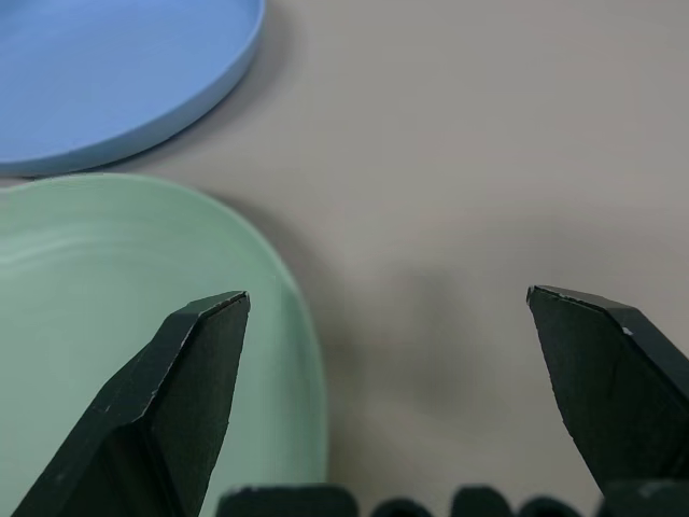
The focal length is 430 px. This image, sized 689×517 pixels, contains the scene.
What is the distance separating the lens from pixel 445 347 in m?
0.128

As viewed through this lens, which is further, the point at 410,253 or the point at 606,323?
the point at 410,253

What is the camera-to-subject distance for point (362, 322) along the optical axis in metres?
0.134

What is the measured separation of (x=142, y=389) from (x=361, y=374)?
7.4 centimetres

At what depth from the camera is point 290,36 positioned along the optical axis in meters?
0.221

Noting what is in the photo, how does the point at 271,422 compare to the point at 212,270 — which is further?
the point at 212,270

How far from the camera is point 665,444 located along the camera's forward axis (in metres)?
0.062

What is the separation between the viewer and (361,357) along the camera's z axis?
0.128 m

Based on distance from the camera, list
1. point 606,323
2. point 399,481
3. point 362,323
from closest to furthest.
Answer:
1. point 606,323
2. point 399,481
3. point 362,323

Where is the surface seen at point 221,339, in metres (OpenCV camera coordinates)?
(-0.023, 0.016, 0.085)

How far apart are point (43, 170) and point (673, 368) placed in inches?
8.25

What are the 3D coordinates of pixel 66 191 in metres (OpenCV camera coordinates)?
(-0.102, -0.026, 0.158)

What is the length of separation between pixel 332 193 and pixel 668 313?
119mm

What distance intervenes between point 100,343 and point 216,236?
5.2 centimetres

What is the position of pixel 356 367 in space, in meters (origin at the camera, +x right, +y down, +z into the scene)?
(0.006, 0.032, 0.126)

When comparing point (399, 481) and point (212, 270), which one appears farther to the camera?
point (212, 270)

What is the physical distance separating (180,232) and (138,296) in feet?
0.088

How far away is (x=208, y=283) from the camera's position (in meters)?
0.143

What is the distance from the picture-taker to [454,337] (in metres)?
0.129

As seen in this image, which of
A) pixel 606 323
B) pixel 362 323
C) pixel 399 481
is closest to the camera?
pixel 606 323

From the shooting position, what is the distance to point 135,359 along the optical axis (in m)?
0.070

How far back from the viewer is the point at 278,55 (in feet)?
0.702
